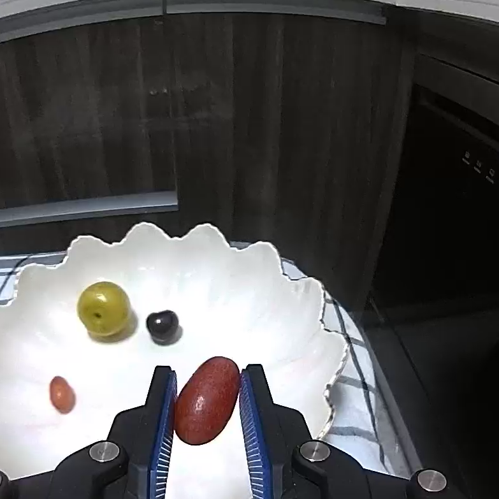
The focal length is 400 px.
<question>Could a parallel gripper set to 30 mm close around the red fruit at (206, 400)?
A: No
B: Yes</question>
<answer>B</answer>
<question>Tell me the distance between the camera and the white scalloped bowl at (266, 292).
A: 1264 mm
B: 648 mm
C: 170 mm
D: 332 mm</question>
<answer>D</answer>
